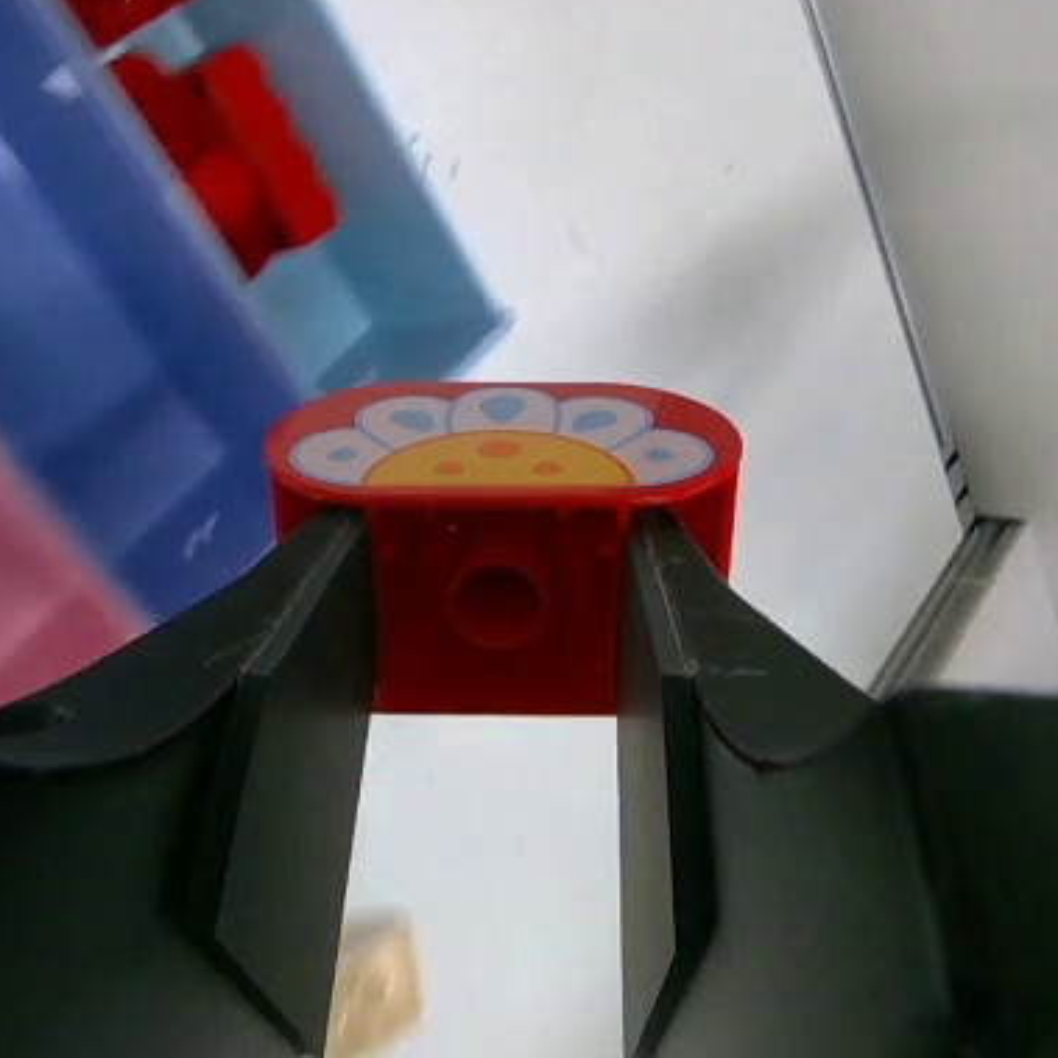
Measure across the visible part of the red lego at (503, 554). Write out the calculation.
Real size ≈ 4.6 cm
Opposite edges: (501, 713), (506, 386)
Size in pixels = √((506 - 501)² + (713 - 386)²) = 327 px
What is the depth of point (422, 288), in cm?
37.0
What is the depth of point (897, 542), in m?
0.682
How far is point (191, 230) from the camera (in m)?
0.282
